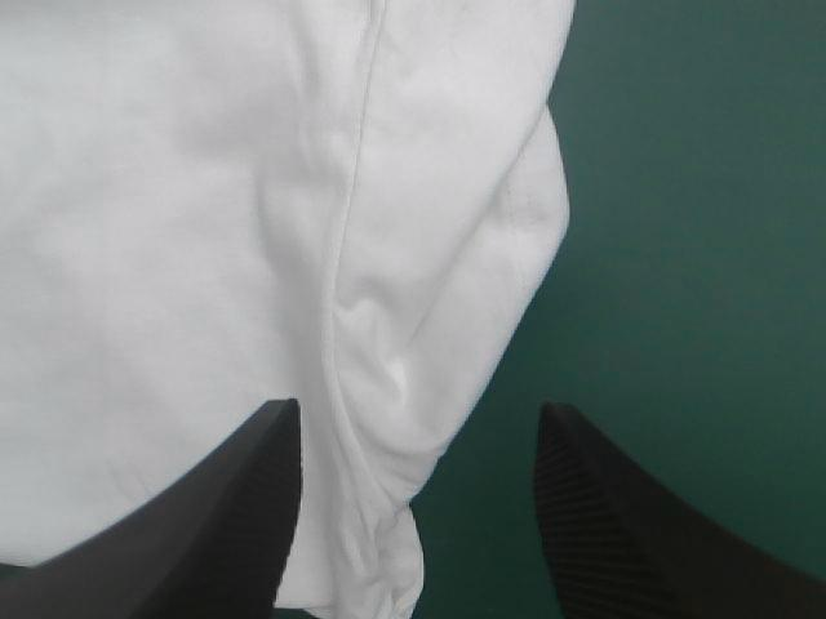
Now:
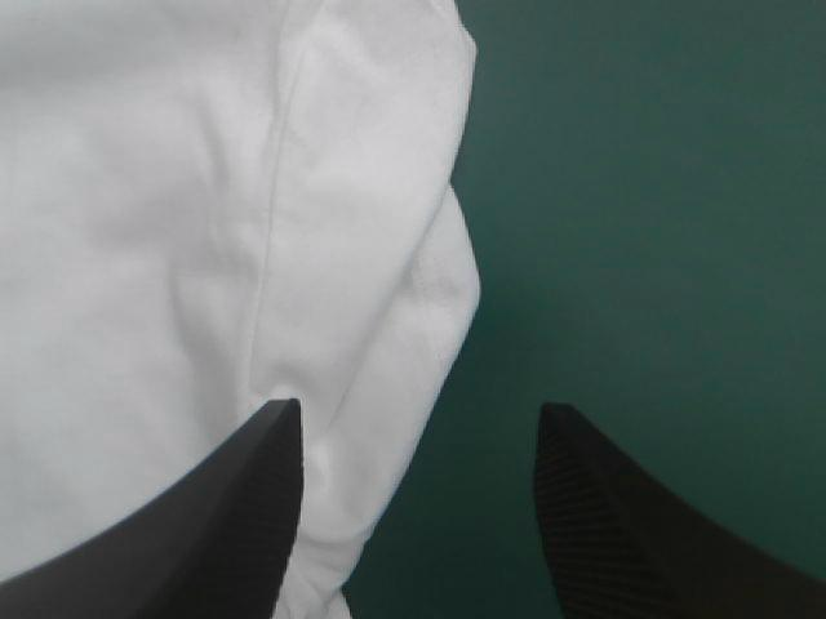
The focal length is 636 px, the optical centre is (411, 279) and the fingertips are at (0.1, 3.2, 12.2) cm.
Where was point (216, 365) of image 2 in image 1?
[300, 276]
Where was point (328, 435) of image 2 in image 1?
[408, 351]
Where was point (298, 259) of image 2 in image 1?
[388, 173]
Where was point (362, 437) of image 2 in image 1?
[442, 355]
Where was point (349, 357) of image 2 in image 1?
[433, 277]
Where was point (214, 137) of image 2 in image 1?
[307, 42]
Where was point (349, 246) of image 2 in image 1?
[439, 162]
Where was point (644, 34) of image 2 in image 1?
out of view
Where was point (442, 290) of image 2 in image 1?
[531, 215]
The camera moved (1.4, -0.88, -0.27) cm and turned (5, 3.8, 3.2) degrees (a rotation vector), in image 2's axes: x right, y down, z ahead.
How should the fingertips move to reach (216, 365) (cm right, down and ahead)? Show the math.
In image 1: (300, 276)
Lens distortion: small
With the camera's turn undone = (300, 276) rotated by (-5, -3.8, -3.2) degrees = (257, 339)
Parallax in x = 257 - 216 = 41 px
Pixels from centre = 257 - 411 = -154 px
Depth = (focal length × move right - pixels from centre × move ahead) / parallax = (636 × 1.4 - (-154) × (-0.27)) / 41 = (890.4 - 41.58) / 41 = 848.82 / 41 = 20.7 cm
Right of the camera = (x - centre x) × depth / focal length = (216 - 411) × 20.7 / 636 = -6.3 cm
Down from the camera = (y - centre y) × depth / focal length = (365 - 279) × 20.7 / 636 = 2.8 cm
Offset = (right, down, depth) - fingertips = (-6.3, 2.8, 20.7) - (0.1, 3.2, 12.2) = (-6.4, -0.4, 8.5) cm
Between the fingers? no
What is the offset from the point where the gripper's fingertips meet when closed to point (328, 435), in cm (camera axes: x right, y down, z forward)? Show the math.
In image 1: (408, 351)
Lens distortion: small
With the camera's turn undone = (408, 351) rotated by (-5, -3.8, -3.2) degrees = (371, 409)
Parallax in x = 371 - 328 = 43 px
Pixels from centre = 371 - 411 = -40 px
Depth = (focal length × move right - pixels from centre × move ahead) / parallax = (636 × 1.4 - (-40) × (-0.27)) / 43 = (890.4 - 10.8) / 43 = 879.6 / 43 = 20.5 cm
Right of the camera = (x - centre x) × depth / focal length = (328 - 411) × 20.5 / 636 = -2.7 cm
Down from the camera = (y - centre y) × depth / focal length = (435 - 279) × 20.5 / 636 = 5.0 cm
Offset = (right, down, depth) - fingertips = (-2.7, 5.0, 20.5) - (0.1, 3.2, 12.2) = (-2.8, 1.8, 8.3) cm
Between the fingers? no
